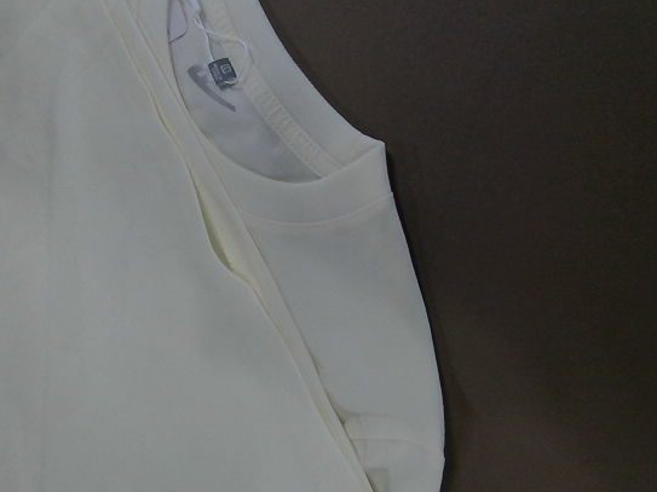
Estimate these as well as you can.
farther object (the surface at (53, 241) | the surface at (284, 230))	the surface at (53, 241)
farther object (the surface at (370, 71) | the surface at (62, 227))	the surface at (62, 227)
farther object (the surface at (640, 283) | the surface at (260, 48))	the surface at (260, 48)
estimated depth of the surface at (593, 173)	22.1 cm
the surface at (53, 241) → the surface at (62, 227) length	1.2 cm
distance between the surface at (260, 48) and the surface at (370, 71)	6.0 cm
